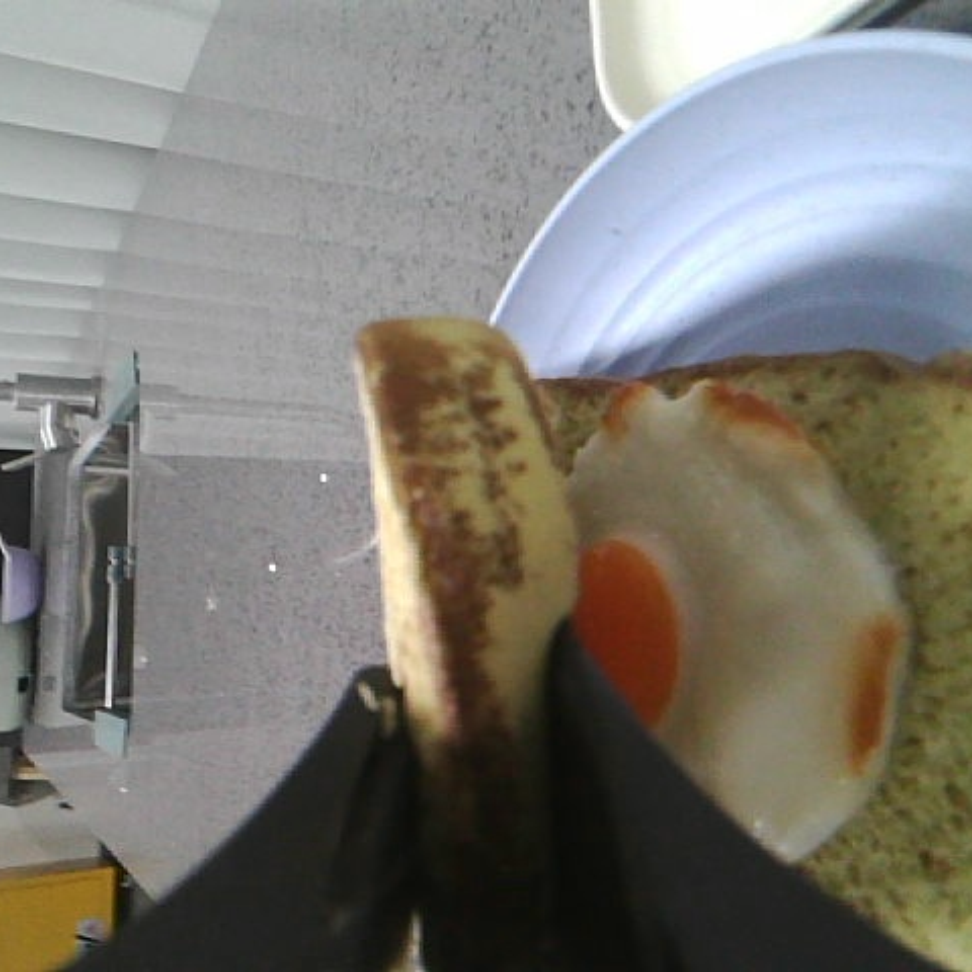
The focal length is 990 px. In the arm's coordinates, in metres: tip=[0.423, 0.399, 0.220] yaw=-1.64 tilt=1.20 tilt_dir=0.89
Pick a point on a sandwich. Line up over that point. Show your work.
Sandwich: at (952, 470)
Where the gripper would land: (880, 717)
Gap right in the picture ~ 0.013 m
Gap up in the picture ~ 0.034 m
Picture right, in the arm's axes = (cos(yaw), sin(yaw)) = (cos(-1.64), sin(-1.64)) = (-0.069, -0.998)
Picture up, in the arm's axes = (-sin(yaw), cos(yaw)) = (0.998, -0.069)
Move = gap right * picture right + gap up * picture up = 0.013 * (-0.069, -0.998) + 0.034 * (0.998, -0.069) = (0.033, -0.015) m
New position = tip + move = (0.423, 0.399) + (0.033, -0.015) = (0.456, 0.384) m
Length of the move = sqrt(0.033**2 + (-0.015)**2) = 0.036 m
Already lined up (within 0.02 m)? 0.036 >= 0.02, so no
